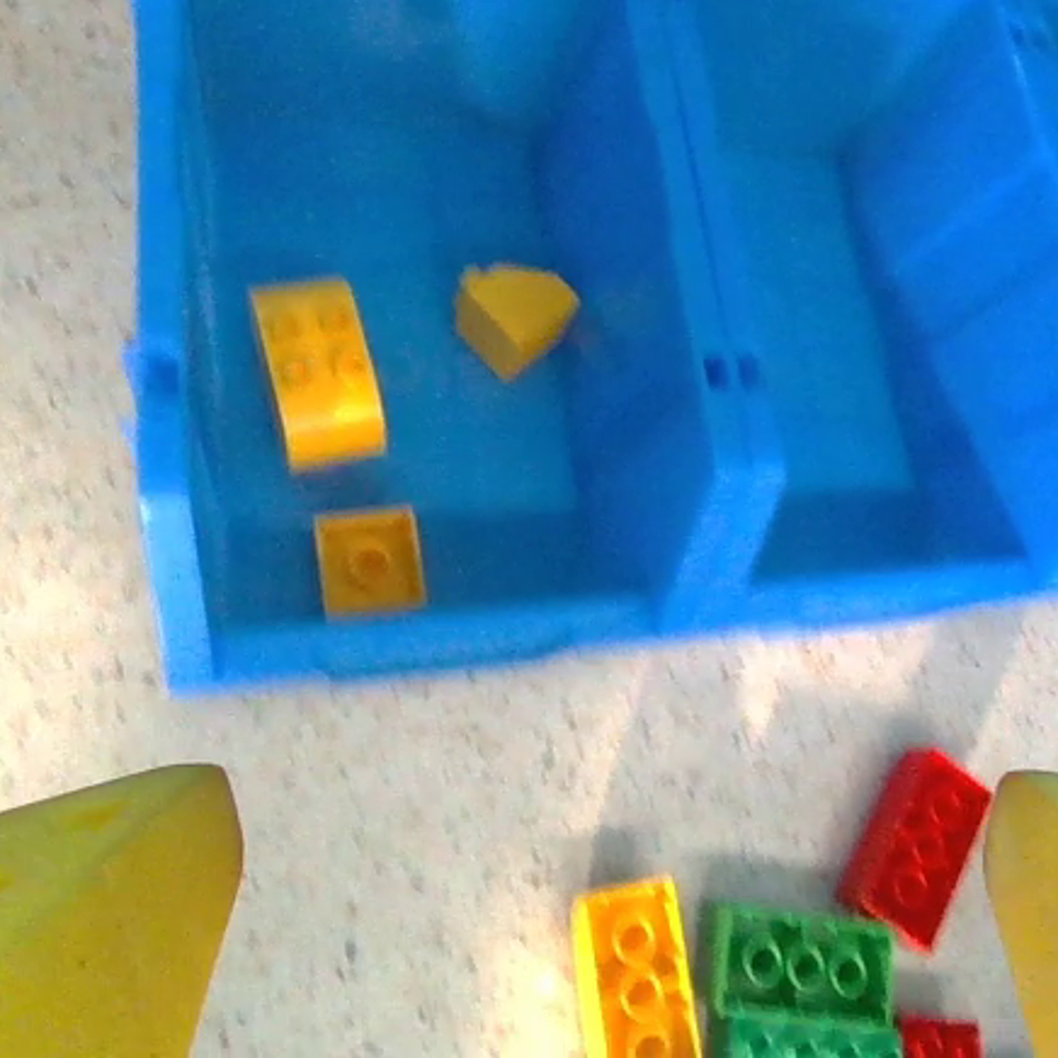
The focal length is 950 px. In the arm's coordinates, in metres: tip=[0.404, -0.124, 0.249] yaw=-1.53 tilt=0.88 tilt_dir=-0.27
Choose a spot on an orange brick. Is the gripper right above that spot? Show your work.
Orange brick: pixel (634, 971)
Where the gripper would land: (362, 817)
Gap right in the picture ≈ 0.086 m
Gap up in the picture ≈ -0.046 m
Picture right, in the arm's axes = (cos(yaw), sin(yaw)) = (cos(-1.53), sin(-1.53)) = (0.041, -0.999)
Picture up, in the arm's axes = (-sin(yaw), cos(yaw)) = (0.999, 0.041)
Move = gap right × picture right + gap up × picture up = 0.086 × (0.041, -0.999) + (-0.046) × (0.999, 0.041) = (-0.042, -0.088) m
Goal = tip + move = (0.404, -0.124) + (-0.042, -0.088) = (0.362, -0.212) m
Distance to move = √((-0.042)² + (-0.088)²) = 0.098 m
Lined up (within 0.02 m)? 0.098 ≥ 0.02, so no
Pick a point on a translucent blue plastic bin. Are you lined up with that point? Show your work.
Translucent blue plastic bin: pixel (683, 185)
Where the gripper would land: (362, 817)
Gap right in the picture ≈ 0.065 m
Gap up in the picture ≈ 0.175 m
Picture right, in the arm's axes = (cos(yaw), sin(yaw)) = (cos(-1.53), sin(-1.53)) = (0.041, -0.999)
Picture up, in the arm's axes = (-sin(yaw), cos(yaw)) = (0.999, 0.041)
Move = gap right × picture right + gap up × picture up = 0.065 × (0.041, -0.999) + 0.175 × (0.999, 0.041) = (0.177, -0.058) m
Goal = tip + move = (0.404, -0.124) + (0.177, -0.058) = (0.581, -0.182) m
Distance to move = √(0.177² + (-0.058)²) = 0.186 m
Lined up (within 0.02 m)? 0.186 ≥ 0.02, so no
